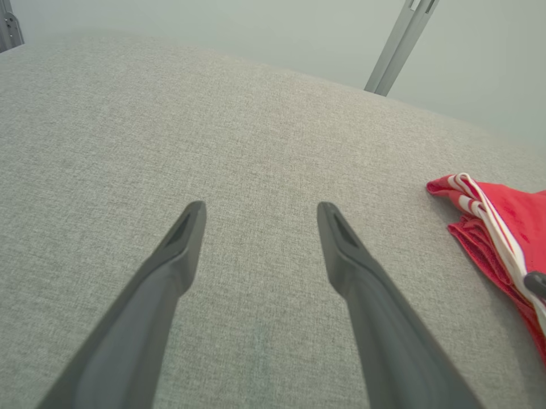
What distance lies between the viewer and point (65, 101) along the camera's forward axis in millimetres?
217

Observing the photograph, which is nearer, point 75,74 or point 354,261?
point 354,261

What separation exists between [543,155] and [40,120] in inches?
23.87

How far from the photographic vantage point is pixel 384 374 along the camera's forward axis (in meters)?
0.064

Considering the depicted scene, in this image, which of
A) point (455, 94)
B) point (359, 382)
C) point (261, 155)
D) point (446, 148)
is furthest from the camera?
point (455, 94)

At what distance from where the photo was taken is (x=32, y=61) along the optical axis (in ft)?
0.827

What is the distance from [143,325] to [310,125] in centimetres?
25.2

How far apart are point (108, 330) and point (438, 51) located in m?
0.843

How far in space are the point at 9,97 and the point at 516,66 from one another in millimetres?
984

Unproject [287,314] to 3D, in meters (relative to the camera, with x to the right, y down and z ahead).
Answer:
(0.008, 0.061, 0.155)

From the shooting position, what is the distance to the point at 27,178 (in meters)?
0.161

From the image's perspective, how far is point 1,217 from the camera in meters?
0.142

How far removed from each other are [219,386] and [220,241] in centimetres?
7.5

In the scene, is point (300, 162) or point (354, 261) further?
point (300, 162)

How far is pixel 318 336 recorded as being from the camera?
15.3cm

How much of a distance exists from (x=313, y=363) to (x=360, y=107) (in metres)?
0.299

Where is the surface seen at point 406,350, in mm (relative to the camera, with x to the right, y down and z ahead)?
(29, 32, 63)

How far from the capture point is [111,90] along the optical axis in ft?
0.799

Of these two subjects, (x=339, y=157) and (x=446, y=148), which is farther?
(x=446, y=148)

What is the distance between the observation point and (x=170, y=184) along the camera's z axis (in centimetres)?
18.7

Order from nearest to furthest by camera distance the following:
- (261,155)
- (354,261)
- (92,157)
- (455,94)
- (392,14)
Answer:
(354,261)
(92,157)
(261,155)
(392,14)
(455,94)

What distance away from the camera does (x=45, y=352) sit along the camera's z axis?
0.118 m

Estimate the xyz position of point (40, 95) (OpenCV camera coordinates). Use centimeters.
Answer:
(-20.0, -9.4, 21.7)
